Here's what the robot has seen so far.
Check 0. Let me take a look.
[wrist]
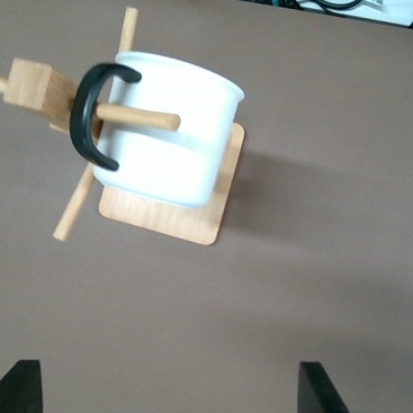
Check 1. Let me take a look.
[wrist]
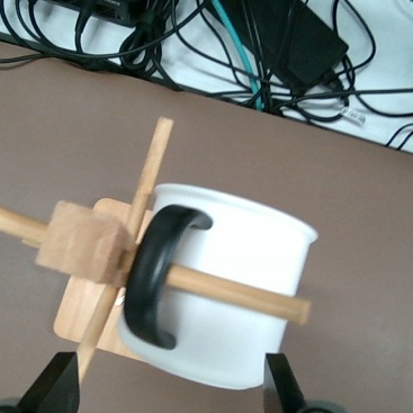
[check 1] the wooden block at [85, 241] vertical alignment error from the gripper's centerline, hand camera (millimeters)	55 up
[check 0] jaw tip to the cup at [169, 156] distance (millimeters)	154
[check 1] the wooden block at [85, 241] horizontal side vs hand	left
